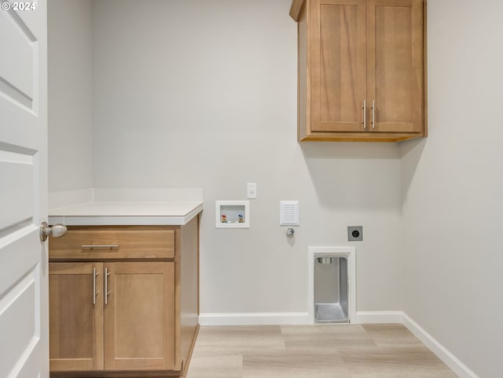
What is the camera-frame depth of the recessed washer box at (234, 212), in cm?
234.6
